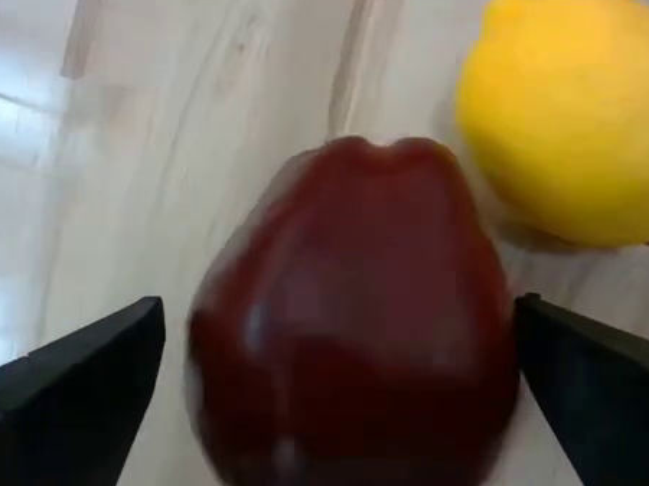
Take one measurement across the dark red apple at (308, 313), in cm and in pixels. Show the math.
Real span ≈ 7.1 cm
Edges: (191, 313), (511, 313)
Span in the image = 511 - 191 = 320 px
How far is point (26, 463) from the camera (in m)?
0.061
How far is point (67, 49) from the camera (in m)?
0.190
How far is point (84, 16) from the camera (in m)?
0.189
